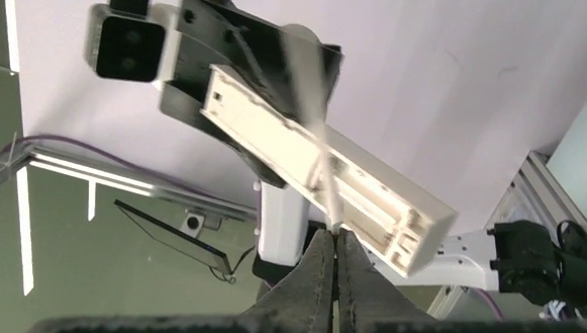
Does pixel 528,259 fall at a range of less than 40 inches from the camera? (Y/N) Y
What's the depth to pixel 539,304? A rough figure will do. Looks like 49 centimetres.
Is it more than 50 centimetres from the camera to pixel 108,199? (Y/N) Y
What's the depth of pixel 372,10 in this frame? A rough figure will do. Around 70 centimetres.
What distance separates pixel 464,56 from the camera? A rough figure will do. That's 71 centimetres.
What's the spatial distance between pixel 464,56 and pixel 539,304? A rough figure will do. About 41 centimetres, straight-line.
